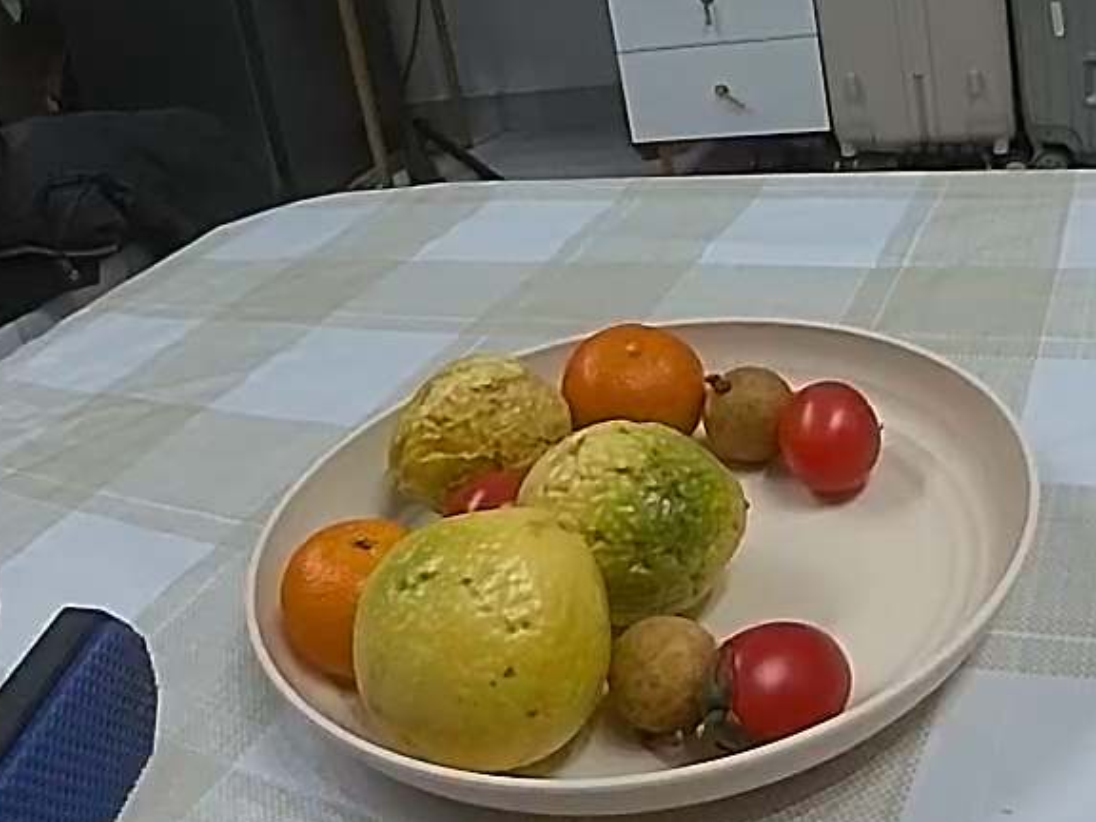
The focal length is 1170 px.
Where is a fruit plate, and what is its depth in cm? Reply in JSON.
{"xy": [902, 566], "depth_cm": 28.8}
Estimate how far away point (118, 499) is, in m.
0.402
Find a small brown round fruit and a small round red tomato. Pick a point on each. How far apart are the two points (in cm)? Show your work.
Small brown round fruit: at (659, 659), depth ≈ 24.0 cm
Small round red tomato: at (786, 676), depth ≈ 22.7 cm
Gap across the image ≈ 2.5 cm
Depth gap = 24.0 - 22.7 = 1.3 cm
Distance = sqrt(gap across the image^2 + depth gap^2) = sqrt(2.5^2 + 1.3^2) = 2.8 cm
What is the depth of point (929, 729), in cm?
23.9
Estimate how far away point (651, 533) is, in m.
0.263
